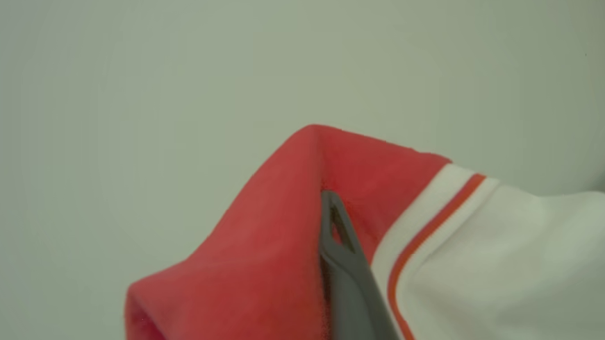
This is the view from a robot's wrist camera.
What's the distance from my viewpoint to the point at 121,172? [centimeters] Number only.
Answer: 33.0
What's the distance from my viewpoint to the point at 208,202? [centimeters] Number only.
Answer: 36.7
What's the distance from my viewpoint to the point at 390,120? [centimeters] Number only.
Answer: 45.0
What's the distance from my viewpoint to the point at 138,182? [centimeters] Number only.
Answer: 33.7
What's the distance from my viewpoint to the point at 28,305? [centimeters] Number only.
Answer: 30.8
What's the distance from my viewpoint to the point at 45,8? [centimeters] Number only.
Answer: 31.5
